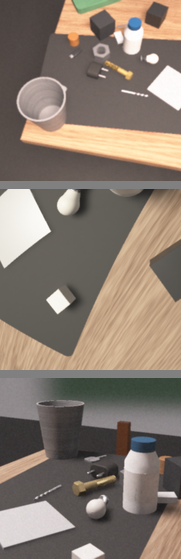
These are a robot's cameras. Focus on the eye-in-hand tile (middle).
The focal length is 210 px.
The tile at (x=15, y=222) appears at a camera distance of 0.250 metres.
Measured from the camera, the block at (x=180, y=268) is 0.173 metres away.
The z-distance from the camera to the spot at pixel (x=175, y=363) is 0.237 metres.
Between the bulb at (x=71, y=198) and the spot at pixel (x=47, y=261), the one that comes first in depth is the bulb at (x=71, y=198).
